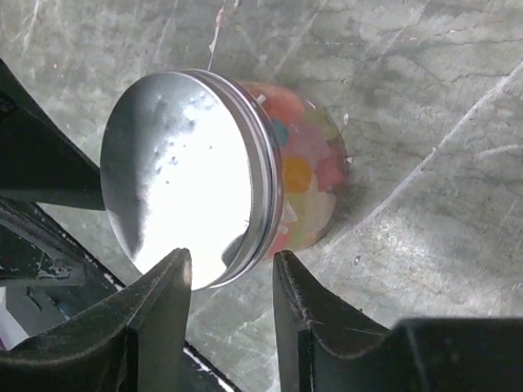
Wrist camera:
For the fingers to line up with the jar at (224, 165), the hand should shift 0.1 inches to the left.
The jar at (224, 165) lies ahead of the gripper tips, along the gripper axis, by 0.9 inches.
